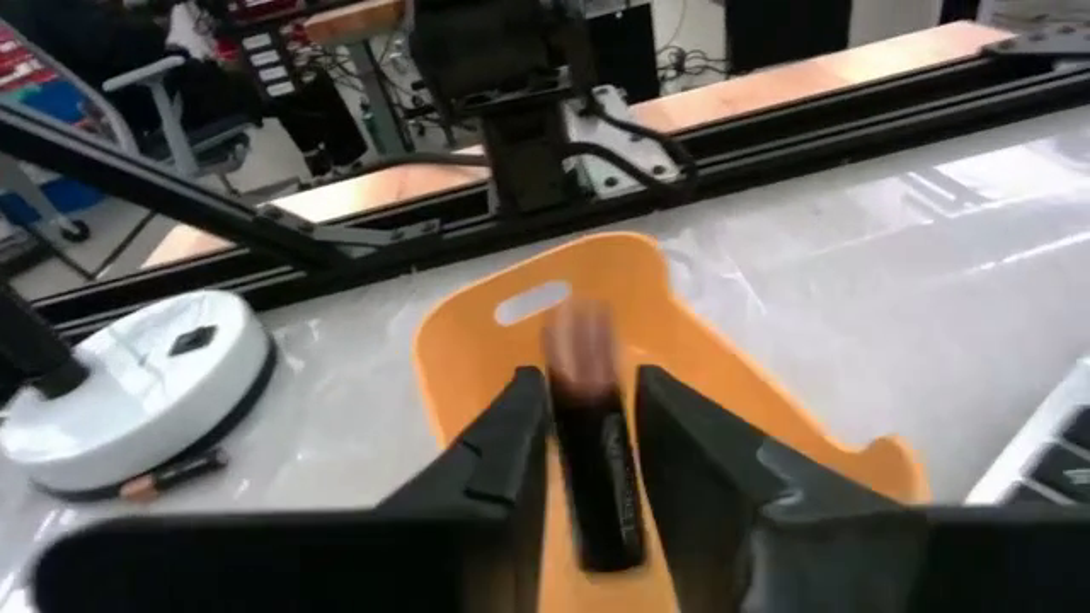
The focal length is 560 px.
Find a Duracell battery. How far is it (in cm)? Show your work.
Position in the image: (576, 339)
Edges: (560, 442), (627, 431)
Size in the image = sqrt((627 - 560)^2 + (442 - 431)^2) = 68 px
Actual size ≈ 1.3 cm
Depth = focal length * actual size / size in the image = 560 * 1.3 / 68 = 10.7 cm
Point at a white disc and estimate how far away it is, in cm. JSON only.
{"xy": [92, 436], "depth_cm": 25.1}
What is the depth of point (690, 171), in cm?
33.5
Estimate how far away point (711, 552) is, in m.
0.072
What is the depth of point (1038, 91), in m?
0.343
